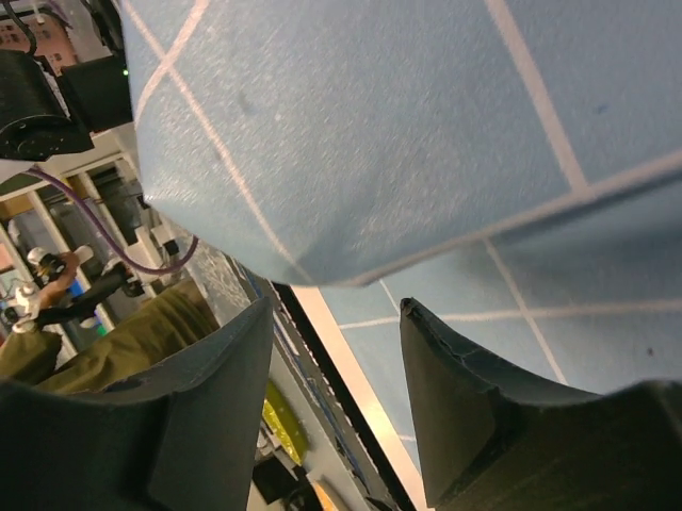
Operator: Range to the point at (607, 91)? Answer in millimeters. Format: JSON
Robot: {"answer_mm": 79}
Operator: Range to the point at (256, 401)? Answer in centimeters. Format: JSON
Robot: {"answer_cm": 11.6}
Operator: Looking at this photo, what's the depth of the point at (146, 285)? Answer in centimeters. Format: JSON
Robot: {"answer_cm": 110.0}
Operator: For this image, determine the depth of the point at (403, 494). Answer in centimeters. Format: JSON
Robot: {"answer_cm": 39.4}
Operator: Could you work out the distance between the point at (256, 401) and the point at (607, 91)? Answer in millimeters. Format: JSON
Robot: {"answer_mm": 111}
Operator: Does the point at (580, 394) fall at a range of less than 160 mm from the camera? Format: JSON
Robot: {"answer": true}
